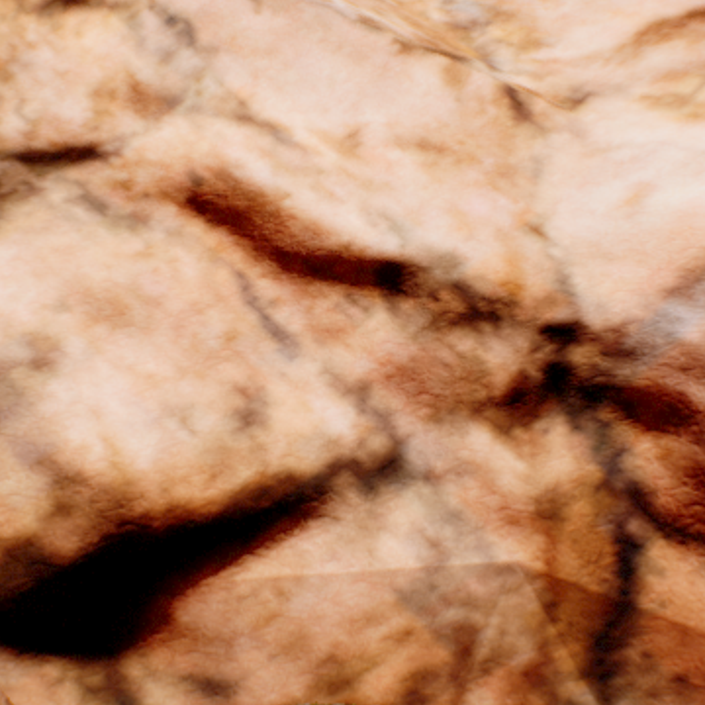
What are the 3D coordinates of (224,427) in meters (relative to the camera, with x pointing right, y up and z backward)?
(-0.71, -0.40, -3.53)

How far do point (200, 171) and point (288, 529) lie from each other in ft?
8.13

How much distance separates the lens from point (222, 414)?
3.57 m

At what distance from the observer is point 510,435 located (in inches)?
139

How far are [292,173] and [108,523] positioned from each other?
2.43 metres

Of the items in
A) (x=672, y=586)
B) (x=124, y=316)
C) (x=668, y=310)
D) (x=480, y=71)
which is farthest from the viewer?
(x=480, y=71)

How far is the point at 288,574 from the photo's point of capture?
3.21m

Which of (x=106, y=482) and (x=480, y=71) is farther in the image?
(x=480, y=71)

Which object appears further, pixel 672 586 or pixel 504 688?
pixel 504 688

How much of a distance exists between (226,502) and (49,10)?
406 centimetres

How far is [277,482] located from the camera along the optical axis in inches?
134

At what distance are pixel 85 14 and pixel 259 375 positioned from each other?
3.27 metres

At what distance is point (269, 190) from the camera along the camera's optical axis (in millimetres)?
4171

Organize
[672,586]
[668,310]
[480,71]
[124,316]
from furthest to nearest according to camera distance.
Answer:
[480,71] → [124,316] → [668,310] → [672,586]

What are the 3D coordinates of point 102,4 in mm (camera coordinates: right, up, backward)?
(-1932, 2698, -4652)

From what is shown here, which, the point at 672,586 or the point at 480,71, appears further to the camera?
the point at 480,71

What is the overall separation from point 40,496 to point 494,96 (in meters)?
3.72

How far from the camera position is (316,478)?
3.44 m

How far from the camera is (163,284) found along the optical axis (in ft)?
13.0

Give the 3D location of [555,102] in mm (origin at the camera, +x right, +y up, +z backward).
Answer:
(1434, 1773, -4277)

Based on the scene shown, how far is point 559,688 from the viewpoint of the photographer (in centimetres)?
345

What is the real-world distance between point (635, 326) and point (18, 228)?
3.86 m

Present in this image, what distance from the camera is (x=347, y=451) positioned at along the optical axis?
3539 millimetres
